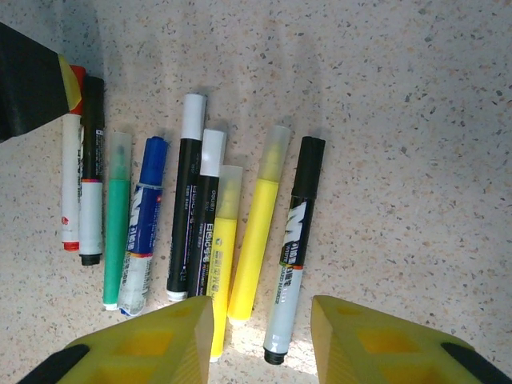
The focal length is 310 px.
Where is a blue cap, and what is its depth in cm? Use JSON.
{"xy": [155, 152], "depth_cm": 22.1}
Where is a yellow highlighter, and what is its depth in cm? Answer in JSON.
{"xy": [278, 136], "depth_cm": 20.0}
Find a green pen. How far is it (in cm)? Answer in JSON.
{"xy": [120, 170], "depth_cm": 23.4}
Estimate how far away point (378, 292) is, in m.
0.194
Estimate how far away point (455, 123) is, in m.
0.182
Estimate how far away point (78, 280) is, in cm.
25.6
